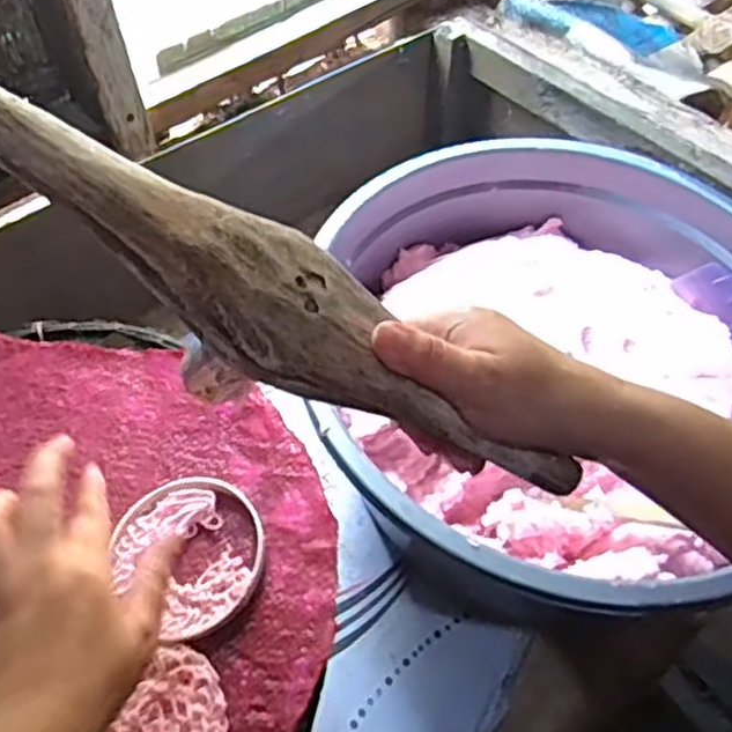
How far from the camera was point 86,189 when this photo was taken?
1.011ft

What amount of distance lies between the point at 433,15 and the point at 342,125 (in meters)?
0.255

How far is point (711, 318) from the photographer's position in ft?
2.237

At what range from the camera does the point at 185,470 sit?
50.0 cm

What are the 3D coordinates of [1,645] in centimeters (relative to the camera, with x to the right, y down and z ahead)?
(-15.7, 11.5, 35.8)

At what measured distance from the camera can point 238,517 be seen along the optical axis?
48.0 centimetres

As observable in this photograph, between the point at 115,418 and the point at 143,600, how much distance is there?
15.5 centimetres

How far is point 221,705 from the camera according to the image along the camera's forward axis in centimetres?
42.5

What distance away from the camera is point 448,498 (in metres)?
0.650

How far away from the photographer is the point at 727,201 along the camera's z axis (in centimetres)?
67.2

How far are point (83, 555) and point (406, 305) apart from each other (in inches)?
15.58

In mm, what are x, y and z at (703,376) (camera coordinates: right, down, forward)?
(266, 1, 651)

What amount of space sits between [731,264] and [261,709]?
0.520m

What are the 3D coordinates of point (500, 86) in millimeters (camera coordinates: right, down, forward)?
(144, -306, 816)

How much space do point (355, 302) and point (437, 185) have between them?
0.397 meters

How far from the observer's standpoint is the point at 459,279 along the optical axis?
2.342 ft

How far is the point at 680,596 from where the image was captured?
1.616 feet
